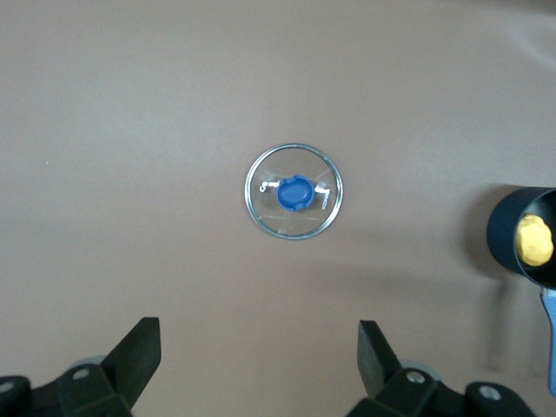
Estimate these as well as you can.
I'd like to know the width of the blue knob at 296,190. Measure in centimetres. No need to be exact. Around 6 cm.
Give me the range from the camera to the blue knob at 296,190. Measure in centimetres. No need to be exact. Around 56 cm.
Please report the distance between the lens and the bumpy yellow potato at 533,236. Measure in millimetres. Around 561 mm.
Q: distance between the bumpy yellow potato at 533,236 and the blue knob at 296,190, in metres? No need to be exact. Around 0.41 m.
